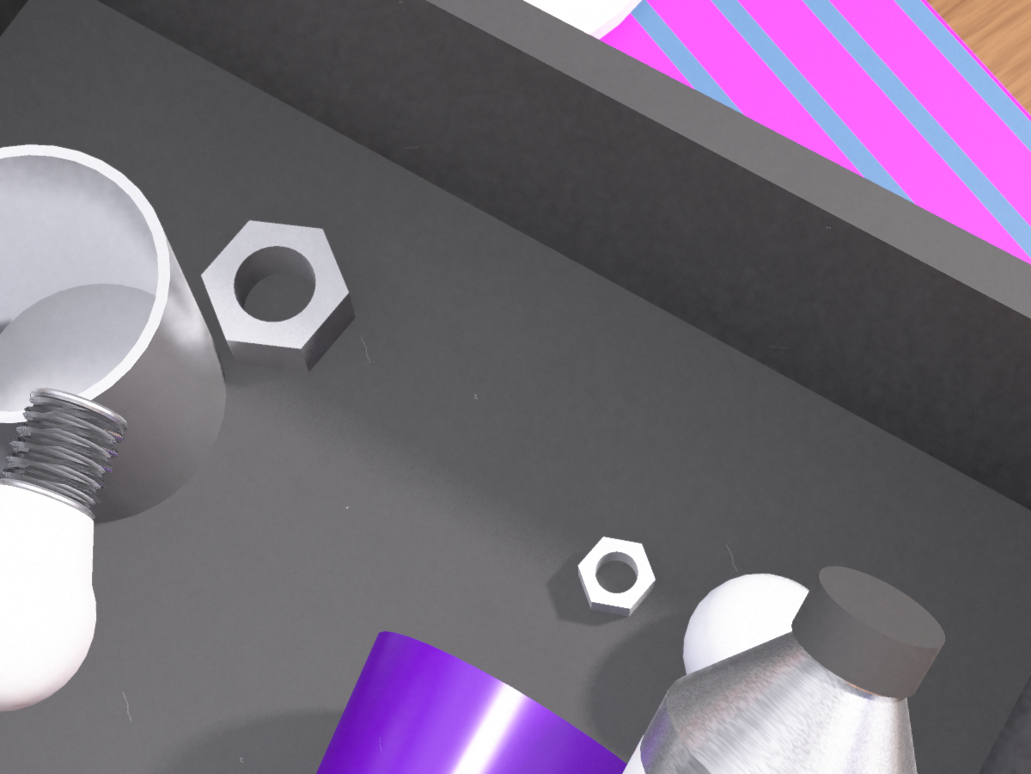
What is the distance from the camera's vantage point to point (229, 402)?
0.621m

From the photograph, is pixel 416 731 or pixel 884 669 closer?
pixel 884 669

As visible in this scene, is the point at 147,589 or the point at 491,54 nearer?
the point at 491,54

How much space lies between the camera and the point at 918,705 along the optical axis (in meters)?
0.585

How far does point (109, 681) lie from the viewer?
23.36 inches

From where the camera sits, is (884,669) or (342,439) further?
(342,439)

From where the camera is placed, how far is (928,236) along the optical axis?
50.7 cm

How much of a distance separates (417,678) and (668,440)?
0.138 m

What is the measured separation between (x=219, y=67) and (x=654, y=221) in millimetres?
167

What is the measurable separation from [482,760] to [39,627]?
109 millimetres

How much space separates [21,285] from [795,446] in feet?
0.769

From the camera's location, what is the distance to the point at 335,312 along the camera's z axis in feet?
2.004

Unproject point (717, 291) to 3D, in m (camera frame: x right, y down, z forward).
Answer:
(0.058, -0.027, 0.592)

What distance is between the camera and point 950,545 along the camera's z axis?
23.65 inches

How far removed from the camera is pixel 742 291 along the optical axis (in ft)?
1.908

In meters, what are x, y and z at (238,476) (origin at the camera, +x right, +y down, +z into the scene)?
(-0.082, 0.026, 0.613)

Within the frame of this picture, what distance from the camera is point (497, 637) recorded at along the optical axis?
1.952ft
